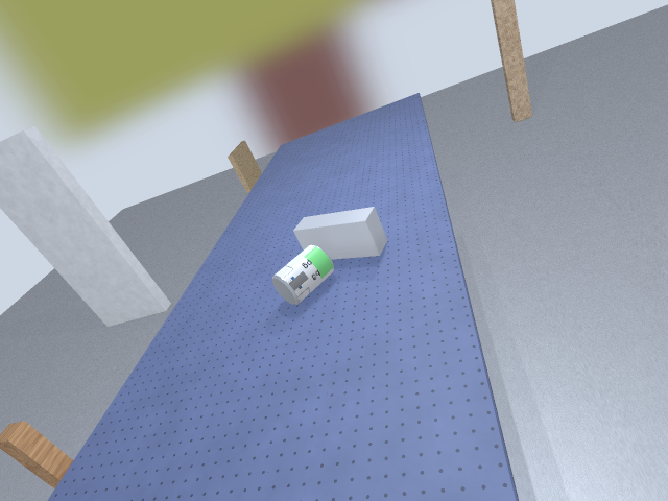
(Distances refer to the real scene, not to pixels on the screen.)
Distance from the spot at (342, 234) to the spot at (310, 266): 10.4 centimeters
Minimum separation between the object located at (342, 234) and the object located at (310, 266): 3.1 centimeters
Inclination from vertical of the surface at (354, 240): 0°
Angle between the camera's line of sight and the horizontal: 28°
